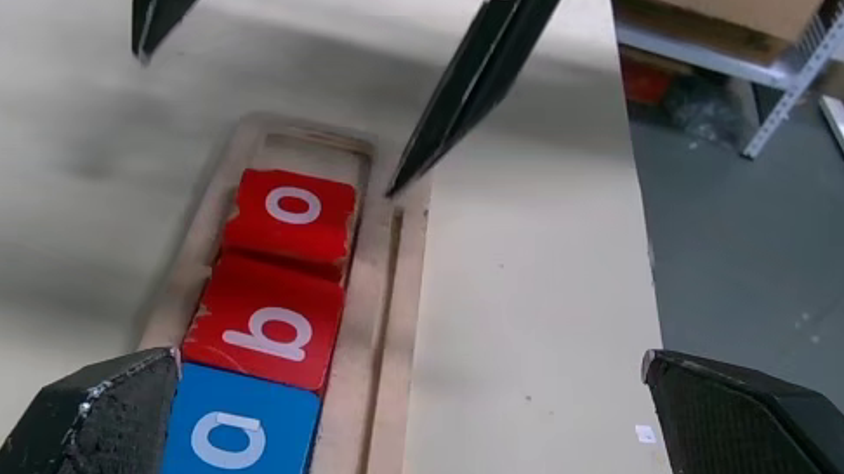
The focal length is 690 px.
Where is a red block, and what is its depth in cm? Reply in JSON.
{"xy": [294, 217], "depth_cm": 16.8}
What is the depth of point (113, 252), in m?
0.174
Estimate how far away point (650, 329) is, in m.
0.189
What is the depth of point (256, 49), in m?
0.245
